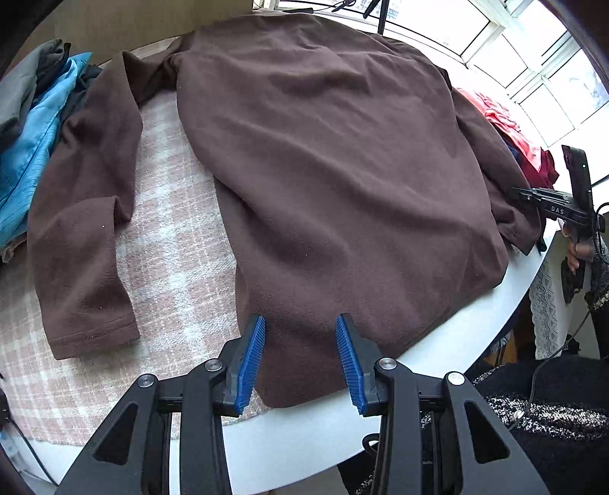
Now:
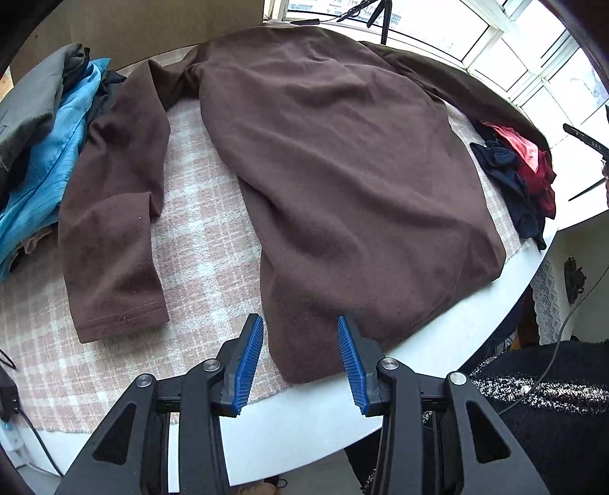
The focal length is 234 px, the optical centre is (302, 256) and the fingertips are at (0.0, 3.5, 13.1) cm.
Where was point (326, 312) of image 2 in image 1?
[310, 327]
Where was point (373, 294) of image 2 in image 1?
[363, 306]
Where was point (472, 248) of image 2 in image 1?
[473, 251]
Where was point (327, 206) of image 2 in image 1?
[312, 206]
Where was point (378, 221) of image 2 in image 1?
[369, 222]
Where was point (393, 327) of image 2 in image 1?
[386, 345]
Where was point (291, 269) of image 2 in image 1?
[270, 280]
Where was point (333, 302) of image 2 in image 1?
[319, 315]
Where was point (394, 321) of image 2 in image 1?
[387, 338]
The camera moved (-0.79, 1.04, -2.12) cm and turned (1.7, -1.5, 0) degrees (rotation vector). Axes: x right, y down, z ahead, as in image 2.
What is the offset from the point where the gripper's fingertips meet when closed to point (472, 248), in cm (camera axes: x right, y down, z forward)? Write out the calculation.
In image 1: (473, 251)
Lens distortion: too large to triangulate
Estimated depth: about 20.1 cm
Right of the camera: about 18.2 cm
Down from the camera: about -0.9 cm
Offset = (right, down, depth) - fingertips = (18.2, -0.9, 20.1) - (0.0, 3.5, 13.1) = (18.2, -4.4, 7.0) cm
Would closing now pinch that exact spot? no
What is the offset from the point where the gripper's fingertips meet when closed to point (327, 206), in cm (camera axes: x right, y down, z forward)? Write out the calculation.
In image 1: (312, 206)
Lens distortion: small
Corrected for the turn = (312, 206) rotated by (-1.7, 1.5, 0) degrees = (318, 213)
Shift in x = 318 - 327 = -9 px, too small to triangulate
Estimated depth: about 17.6 cm
Right of the camera = (x - centre x) * depth / focal length = (327 - 302) * 17.6 / 234 = 1.9 cm
Down from the camera = (y - centre y) * depth / focal length = (206 - 256) * 17.6 / 234 = -3.8 cm
Offset = (right, down, depth) - fingertips = (1.9, -3.8, 17.6) - (0.0, 3.5, 13.1) = (1.9, -7.3, 4.5) cm
Would closing now pinch that exact spot? no
